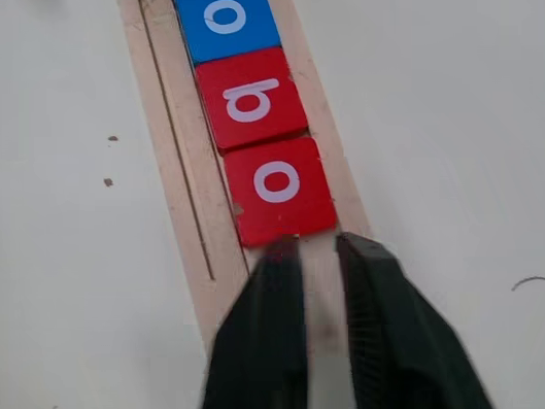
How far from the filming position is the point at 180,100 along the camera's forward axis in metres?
0.141

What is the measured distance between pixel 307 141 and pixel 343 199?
2.3 cm

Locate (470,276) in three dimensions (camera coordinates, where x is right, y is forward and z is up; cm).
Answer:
(7.2, 14.5, -2.6)

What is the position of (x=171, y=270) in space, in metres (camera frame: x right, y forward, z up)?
(-0.034, 0.137, -0.022)

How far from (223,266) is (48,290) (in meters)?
0.058

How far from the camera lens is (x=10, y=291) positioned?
0.434ft

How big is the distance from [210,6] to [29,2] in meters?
0.068

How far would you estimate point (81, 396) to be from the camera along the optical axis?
0.419 ft

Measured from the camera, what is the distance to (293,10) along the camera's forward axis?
5.93 inches

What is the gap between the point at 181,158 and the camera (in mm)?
139

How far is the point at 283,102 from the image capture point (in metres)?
0.139

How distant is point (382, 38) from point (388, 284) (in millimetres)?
118

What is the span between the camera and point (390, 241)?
5.70 inches

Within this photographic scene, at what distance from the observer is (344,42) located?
15.6cm

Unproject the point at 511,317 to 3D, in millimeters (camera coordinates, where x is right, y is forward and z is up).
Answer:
(86, 144, -41)

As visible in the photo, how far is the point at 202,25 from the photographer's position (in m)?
0.141

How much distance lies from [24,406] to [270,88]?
0.425ft

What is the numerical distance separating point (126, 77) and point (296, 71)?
6.1 cm
